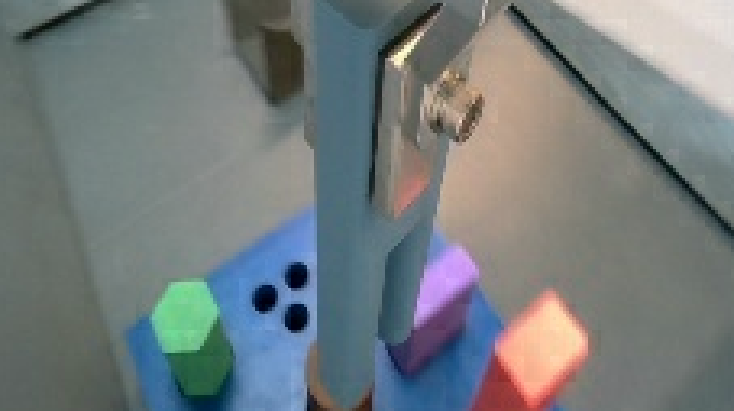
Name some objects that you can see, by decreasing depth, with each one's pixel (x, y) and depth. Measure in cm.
- purple block: [447, 286], 30.9 cm
- green hexagonal block: [195, 347], 29.5 cm

